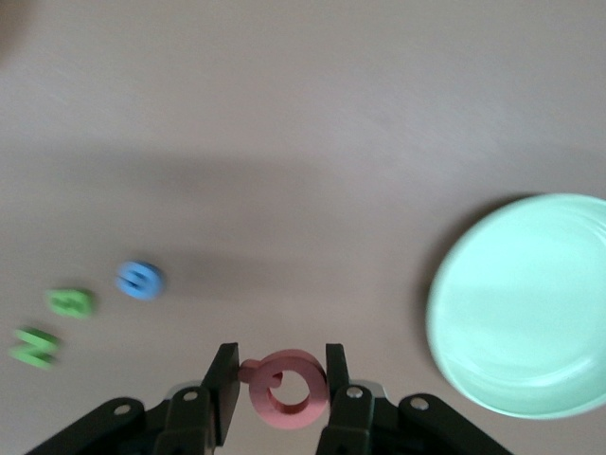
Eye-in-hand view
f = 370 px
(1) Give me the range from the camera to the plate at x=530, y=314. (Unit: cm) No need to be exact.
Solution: It's about 33 cm away.
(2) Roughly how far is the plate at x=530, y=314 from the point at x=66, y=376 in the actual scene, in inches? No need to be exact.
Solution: About 17 in apart.
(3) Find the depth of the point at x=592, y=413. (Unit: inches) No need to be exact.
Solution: The depth is 14 in.
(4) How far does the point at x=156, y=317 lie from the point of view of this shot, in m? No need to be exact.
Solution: Estimated at 0.33 m.
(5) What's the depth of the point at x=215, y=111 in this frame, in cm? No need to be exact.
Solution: Roughly 29 cm from the viewpoint.
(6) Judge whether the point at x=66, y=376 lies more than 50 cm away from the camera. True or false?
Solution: False.
